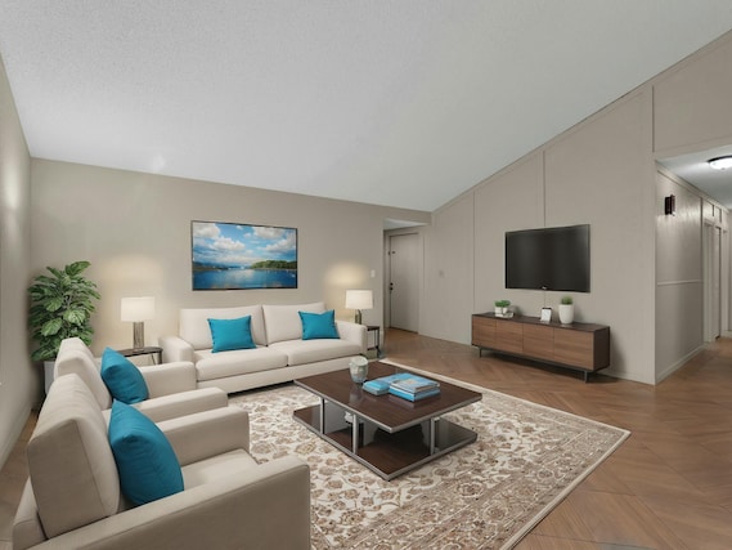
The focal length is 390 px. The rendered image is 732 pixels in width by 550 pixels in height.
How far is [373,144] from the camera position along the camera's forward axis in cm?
450

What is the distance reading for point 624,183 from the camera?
4452 millimetres

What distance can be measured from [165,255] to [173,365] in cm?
183

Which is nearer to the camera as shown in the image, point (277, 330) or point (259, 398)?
point (259, 398)

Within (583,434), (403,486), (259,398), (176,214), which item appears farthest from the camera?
(176,214)

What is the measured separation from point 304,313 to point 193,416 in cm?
295

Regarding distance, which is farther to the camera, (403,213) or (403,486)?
(403,213)

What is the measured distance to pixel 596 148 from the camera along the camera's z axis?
469cm

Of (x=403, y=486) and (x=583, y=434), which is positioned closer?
(x=403, y=486)

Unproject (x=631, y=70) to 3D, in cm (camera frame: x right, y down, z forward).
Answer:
(277, -214, 403)

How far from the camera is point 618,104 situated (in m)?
4.48

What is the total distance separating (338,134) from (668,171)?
3.89 metres

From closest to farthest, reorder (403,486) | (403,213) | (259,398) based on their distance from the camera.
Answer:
(403,486) → (259,398) → (403,213)

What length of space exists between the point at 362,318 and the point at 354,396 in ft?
10.7

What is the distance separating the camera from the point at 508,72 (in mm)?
3745

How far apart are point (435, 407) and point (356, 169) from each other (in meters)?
3.36

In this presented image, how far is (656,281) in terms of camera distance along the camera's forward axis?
4255 mm

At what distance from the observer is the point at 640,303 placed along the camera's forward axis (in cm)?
436

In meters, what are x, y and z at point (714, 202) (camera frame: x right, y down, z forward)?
(5.78, -1.19, 6.38)

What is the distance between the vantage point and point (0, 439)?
8.20 feet

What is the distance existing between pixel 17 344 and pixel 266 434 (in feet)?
6.94

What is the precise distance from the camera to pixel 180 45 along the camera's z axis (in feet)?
8.86

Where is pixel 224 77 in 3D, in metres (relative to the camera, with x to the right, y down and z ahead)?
(-1.12, -1.56, 3.08)
